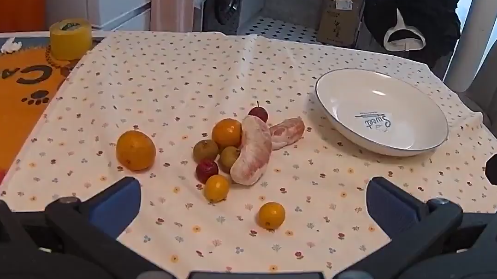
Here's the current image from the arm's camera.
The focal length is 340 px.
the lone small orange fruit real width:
27 millimeters
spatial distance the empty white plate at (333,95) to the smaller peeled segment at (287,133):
129 millimeters
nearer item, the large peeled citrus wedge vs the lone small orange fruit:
the lone small orange fruit
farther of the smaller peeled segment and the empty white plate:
the empty white plate
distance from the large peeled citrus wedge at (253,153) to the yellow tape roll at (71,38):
388 millimeters
